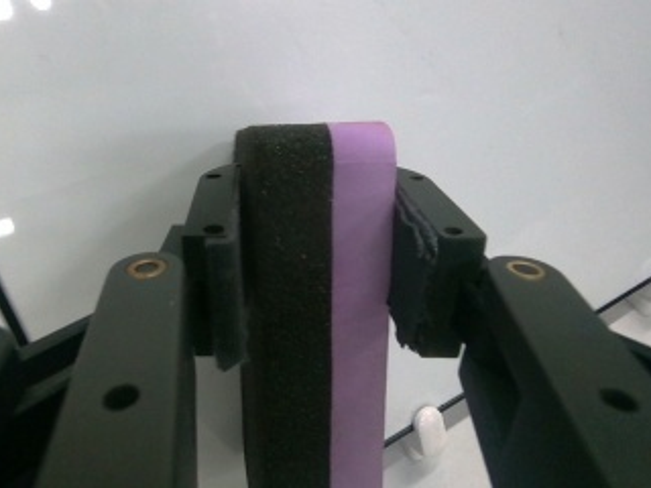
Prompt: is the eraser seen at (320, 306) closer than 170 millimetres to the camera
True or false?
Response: true

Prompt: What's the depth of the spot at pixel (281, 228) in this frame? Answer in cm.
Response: Close to 9.1 centimetres.

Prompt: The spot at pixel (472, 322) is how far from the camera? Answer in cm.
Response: Depth: 8.0 centimetres.

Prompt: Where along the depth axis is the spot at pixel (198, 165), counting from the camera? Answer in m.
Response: Maybe 0.119 metres.

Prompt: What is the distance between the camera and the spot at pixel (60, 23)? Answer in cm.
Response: About 9.6 centimetres from the camera.

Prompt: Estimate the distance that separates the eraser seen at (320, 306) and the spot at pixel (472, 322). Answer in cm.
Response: Around 3.2 centimetres, point to point.

